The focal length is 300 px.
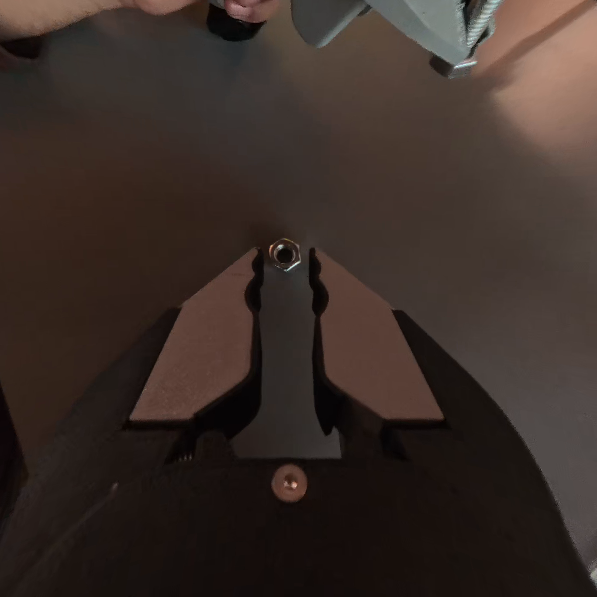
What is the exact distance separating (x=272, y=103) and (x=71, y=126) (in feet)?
0.405

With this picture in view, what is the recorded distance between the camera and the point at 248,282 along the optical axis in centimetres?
10.7

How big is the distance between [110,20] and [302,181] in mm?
174

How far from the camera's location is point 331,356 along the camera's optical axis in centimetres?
8.0

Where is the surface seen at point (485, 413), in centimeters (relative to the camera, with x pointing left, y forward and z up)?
(-4.1, 6.9, -2.5)

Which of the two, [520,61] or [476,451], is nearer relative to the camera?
[476,451]

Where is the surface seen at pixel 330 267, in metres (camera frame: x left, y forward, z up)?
(-0.012, 0.118, 0.013)

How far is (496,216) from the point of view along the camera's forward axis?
0.177 m

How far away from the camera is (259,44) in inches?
7.36

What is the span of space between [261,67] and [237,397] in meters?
0.208

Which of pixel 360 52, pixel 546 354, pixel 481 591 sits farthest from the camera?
pixel 360 52

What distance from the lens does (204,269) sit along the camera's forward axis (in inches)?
6.33

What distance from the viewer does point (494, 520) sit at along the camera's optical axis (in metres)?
0.050

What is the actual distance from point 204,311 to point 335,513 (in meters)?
0.064

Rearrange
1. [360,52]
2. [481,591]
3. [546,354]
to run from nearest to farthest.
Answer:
1. [481,591]
2. [546,354]
3. [360,52]

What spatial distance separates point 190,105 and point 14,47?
120 millimetres

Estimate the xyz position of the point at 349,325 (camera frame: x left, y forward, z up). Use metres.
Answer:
(-0.015, 0.090, -0.008)

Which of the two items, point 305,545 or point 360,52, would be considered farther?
point 360,52

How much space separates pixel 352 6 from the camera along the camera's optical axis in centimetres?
10.9

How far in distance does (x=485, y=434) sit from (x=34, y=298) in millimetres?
200

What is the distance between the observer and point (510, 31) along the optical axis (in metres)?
0.201

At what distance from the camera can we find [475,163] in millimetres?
182

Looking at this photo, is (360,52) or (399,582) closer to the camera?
(399,582)
